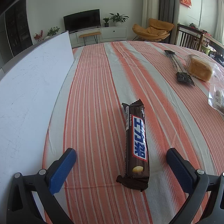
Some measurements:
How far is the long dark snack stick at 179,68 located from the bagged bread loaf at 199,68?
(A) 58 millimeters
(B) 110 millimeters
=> (A) 58 millimeters
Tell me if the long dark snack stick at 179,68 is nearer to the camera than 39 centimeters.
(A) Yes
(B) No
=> (A) Yes
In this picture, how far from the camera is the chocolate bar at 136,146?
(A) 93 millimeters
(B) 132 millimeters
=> (A) 93 millimeters
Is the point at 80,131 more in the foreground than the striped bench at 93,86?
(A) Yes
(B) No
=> (A) Yes
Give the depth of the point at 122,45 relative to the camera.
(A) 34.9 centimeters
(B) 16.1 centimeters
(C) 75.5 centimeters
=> (A) 34.9 centimeters
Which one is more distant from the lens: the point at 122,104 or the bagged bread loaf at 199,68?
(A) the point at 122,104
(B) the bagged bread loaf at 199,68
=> (B) the bagged bread loaf at 199,68
